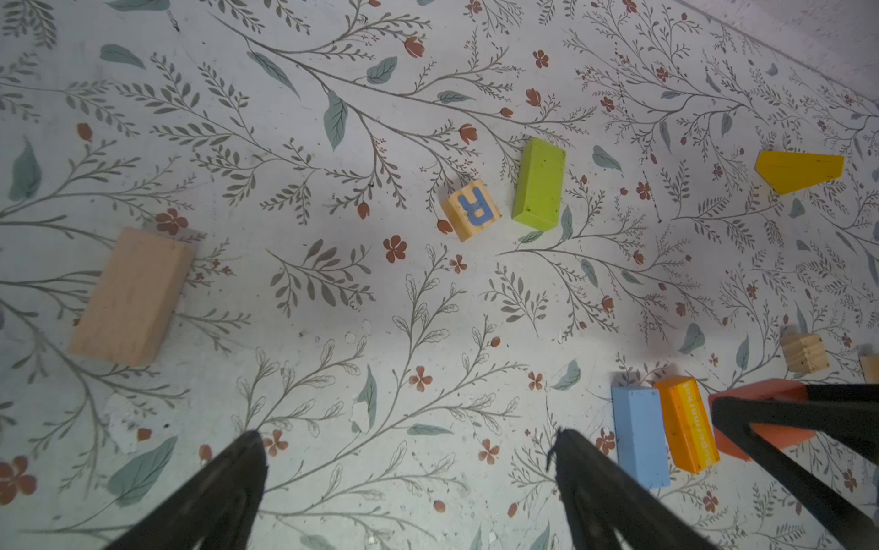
If the tan block at pixel x=123, y=323 shifted slightly left in the frame, would the horizontal distance between the tan block at pixel x=123, y=323 and the blue block at pixel x=642, y=457 shrink?
no

If a caption for this image read 'the tan block at pixel x=123, y=323 is on the right, the lime-green block at pixel x=541, y=167 is on the left', would the caption contain an error?
yes

Sorting the lime-green block at pixel x=541, y=167 and the blue block at pixel x=642, y=457 by pixel row counted from the top, largest first, which ends up first in the list: the lime-green block at pixel x=541, y=167 or the blue block at pixel x=642, y=457?
the blue block

